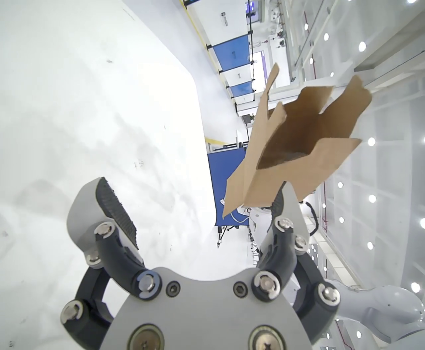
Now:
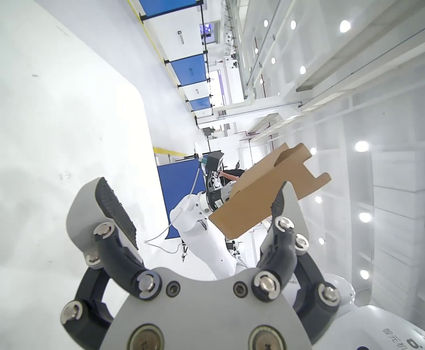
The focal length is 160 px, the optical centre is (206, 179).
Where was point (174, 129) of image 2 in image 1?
[214, 117]
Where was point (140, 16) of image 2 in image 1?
[184, 1]
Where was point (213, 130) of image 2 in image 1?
[253, 117]
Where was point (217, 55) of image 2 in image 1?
[261, 35]
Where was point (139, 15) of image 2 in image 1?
[183, 0]
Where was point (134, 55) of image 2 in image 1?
[178, 42]
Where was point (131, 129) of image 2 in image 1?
[186, 116]
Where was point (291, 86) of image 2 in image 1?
[348, 66]
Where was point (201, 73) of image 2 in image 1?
[244, 56]
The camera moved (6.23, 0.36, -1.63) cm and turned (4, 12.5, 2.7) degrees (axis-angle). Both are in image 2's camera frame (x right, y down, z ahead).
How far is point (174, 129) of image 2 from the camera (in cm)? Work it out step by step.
Match in image 1: (214, 117)
Lens distortion: small
With the camera's turn undone = (214, 117) rotated by (-4, -12.5, -2.7) degrees = (176, 129)
Parallax in x = 176 − 174 = 2 px, too small to triangulate
Estimated depth ≈ 382.7 cm
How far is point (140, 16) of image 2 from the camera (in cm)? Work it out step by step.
Match in image 1: (184, 1)
Lens distortion: too large to triangulate
Estimated depth ≈ 259.0 cm
